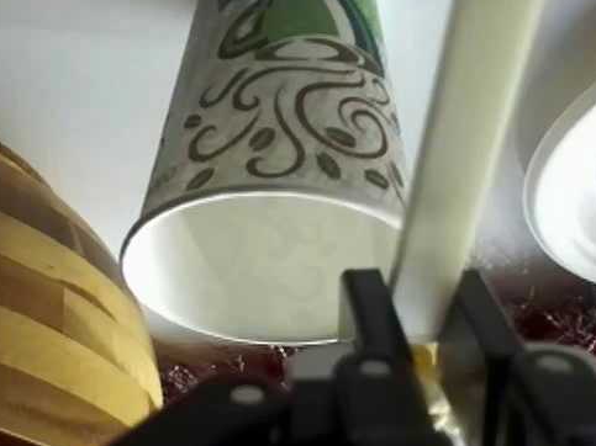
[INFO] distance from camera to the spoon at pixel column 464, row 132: 13.4 cm.
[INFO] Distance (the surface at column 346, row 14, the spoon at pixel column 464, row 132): 14.7 cm.
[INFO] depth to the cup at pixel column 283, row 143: 23.2 cm.
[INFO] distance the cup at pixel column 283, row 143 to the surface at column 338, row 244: 7.3 cm.
